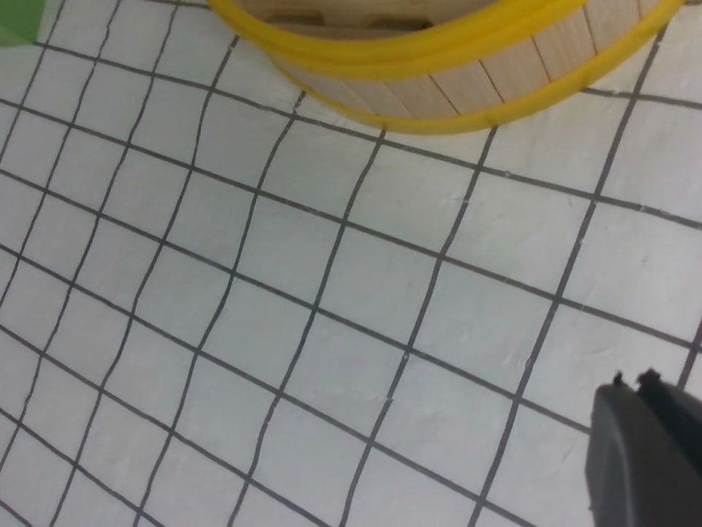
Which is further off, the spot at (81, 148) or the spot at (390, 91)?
Of the two, the spot at (81, 148) and the spot at (390, 91), the farther is the spot at (81, 148).
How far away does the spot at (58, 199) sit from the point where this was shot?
The estimated depth of the spot at (58, 199) from the camera is 38.3 cm.
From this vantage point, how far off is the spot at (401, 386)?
The spot at (401, 386) has a depth from the camera of 26.7 cm.
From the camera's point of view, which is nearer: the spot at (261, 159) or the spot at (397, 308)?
Comparing the spot at (261, 159) and the spot at (397, 308), the smaller distance from the camera belongs to the spot at (397, 308).
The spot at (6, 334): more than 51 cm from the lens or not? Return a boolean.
false
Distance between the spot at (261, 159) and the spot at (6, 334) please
The 3D distance between the spot at (261, 159) and the spot at (6, 334) comes to 18.6 cm.
